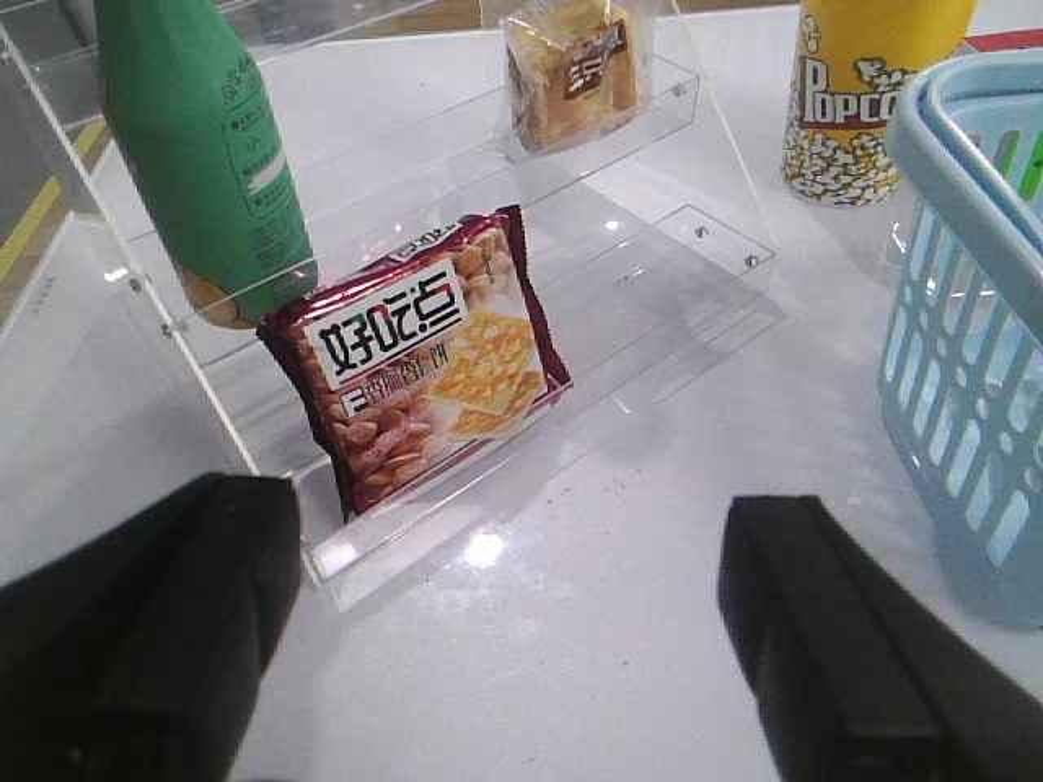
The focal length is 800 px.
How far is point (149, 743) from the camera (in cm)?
6.7
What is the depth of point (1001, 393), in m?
0.329
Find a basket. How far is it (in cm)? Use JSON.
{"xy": [962, 367], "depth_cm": 36.1}
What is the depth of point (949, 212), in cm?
31.2
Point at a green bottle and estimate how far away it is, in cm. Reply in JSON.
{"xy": [186, 106], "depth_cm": 31.7}
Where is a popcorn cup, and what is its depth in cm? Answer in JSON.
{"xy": [859, 48], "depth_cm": 51.6}
